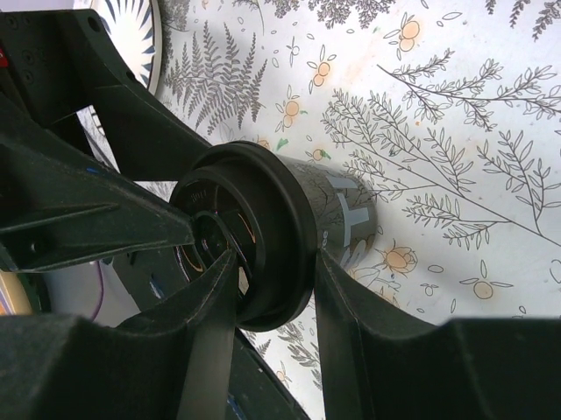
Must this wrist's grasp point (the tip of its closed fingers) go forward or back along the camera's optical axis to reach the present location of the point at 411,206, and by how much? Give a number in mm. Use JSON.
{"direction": "forward", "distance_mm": 54}

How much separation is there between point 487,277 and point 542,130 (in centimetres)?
7.6

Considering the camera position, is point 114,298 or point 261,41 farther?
point 114,298

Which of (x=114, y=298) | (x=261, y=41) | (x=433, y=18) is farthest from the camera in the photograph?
(x=114, y=298)

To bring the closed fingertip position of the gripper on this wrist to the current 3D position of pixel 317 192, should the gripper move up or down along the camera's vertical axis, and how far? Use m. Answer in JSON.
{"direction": "up", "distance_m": 0.030}

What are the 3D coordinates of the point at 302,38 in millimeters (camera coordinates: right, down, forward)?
(16, -127, 249)

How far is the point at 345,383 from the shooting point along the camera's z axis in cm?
7.6

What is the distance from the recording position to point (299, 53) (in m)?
0.251

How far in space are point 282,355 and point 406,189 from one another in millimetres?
171

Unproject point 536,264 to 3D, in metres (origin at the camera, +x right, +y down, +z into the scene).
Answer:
(0.123, 0.025, 0.164)

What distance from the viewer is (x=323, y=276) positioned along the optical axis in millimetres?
114

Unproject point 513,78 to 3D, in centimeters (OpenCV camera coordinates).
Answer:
(11.3, -6.6, 16.5)

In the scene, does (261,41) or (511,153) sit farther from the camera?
(261,41)

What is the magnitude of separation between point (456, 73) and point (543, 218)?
0.282ft

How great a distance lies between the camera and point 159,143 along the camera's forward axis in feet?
0.677

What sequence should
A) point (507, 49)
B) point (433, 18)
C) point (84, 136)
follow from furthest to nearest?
point (84, 136)
point (433, 18)
point (507, 49)

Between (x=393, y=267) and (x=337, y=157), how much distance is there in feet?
0.266

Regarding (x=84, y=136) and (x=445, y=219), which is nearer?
(x=445, y=219)

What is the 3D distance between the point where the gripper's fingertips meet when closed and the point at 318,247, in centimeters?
2.0

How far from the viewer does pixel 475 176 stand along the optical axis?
17.9 centimetres

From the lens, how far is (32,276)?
2.575 ft

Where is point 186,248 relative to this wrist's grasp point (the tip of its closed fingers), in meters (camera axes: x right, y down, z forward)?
(-0.045, -0.002, 0.020)

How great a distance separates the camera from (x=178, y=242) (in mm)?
158

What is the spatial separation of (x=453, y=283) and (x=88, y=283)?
0.593m

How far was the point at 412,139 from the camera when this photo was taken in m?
0.200

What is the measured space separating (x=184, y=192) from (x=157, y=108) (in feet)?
0.226

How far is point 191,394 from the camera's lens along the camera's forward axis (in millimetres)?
68
